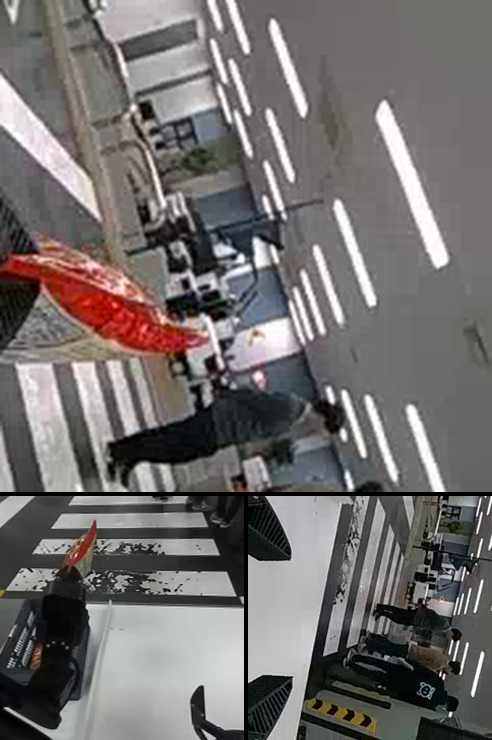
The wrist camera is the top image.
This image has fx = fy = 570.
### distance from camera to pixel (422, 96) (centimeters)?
374.0

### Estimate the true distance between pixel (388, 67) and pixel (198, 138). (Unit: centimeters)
687.6

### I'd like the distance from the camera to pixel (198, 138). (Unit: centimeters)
1071.8

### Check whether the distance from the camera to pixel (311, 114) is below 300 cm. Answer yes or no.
no

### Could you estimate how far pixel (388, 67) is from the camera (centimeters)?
415.2

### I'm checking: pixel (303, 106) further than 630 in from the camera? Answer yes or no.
no

